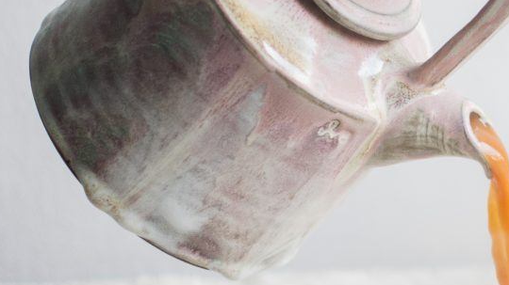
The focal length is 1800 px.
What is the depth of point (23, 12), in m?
0.930
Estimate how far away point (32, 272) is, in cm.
98.4
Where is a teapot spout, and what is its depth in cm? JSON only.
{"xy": [429, 128], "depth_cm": 67.9}
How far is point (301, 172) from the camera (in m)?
0.659
